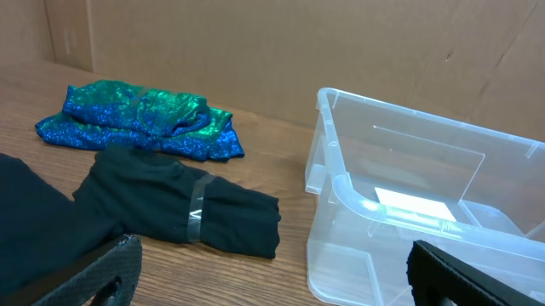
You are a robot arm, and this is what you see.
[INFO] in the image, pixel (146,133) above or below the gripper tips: above
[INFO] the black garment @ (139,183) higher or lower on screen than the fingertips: higher
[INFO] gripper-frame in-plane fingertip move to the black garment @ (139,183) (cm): left by 14, then down by 8
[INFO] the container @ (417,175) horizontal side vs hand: right
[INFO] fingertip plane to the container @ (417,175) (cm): 33
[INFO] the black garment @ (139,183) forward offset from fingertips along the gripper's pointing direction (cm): 17
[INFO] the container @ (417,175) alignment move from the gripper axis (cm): right by 24, then down by 16
